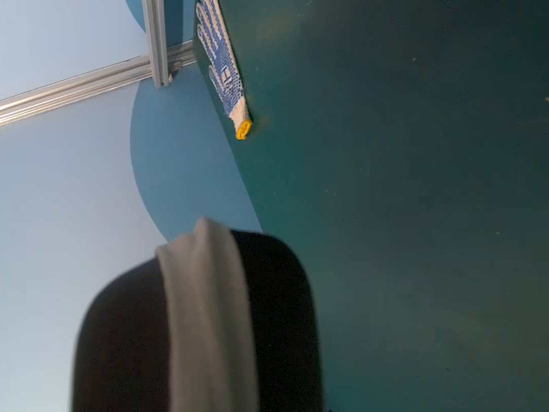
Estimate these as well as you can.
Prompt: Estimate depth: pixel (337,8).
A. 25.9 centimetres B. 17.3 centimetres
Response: A

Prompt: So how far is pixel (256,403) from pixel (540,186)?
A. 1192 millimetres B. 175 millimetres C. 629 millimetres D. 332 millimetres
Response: B

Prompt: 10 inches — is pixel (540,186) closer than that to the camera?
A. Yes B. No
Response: A

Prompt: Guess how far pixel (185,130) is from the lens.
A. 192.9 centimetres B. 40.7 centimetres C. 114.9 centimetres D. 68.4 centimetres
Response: D

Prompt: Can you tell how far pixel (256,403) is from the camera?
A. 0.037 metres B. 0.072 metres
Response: B

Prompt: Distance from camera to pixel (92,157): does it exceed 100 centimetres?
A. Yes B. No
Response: B

